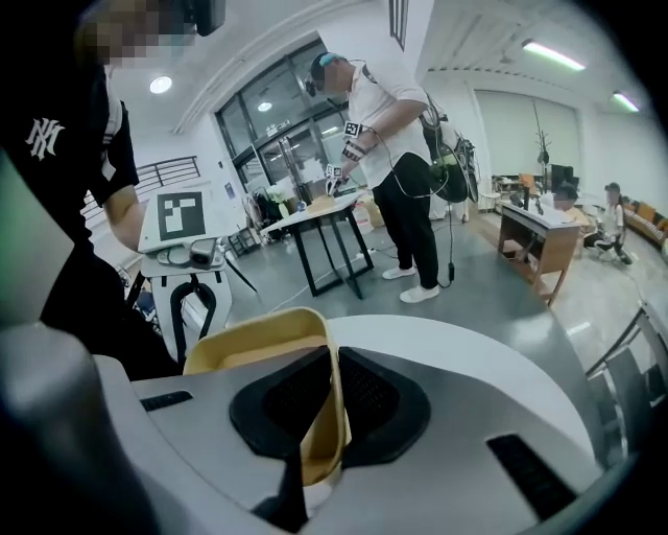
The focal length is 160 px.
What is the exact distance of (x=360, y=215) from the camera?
2.535 meters

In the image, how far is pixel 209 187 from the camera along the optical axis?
3510 mm

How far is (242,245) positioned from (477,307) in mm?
5112

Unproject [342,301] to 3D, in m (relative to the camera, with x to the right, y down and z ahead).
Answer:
(0.070, 0.245, 1.301)

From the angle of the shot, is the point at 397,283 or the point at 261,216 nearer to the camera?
the point at 397,283

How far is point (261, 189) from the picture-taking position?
366.2 cm

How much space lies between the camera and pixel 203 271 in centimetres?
16.3

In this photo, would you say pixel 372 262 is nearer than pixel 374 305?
No

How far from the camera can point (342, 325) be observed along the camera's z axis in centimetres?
25.2

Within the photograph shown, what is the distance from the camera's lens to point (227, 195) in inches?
147.74

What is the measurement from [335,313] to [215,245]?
111.4cm

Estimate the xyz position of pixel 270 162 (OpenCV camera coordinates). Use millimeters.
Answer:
(-1594, -2749, 3333)

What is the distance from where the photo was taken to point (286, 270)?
7.464 ft

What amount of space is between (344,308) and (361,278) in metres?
0.400

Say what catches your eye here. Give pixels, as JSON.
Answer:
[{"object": "thin wall", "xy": [339, 403]}, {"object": "standing person", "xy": [386, 137]}, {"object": "black-legged table", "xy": [314, 246]}]

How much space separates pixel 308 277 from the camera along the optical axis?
1368 mm

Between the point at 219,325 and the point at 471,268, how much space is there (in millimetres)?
1641

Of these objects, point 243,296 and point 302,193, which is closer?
point 243,296
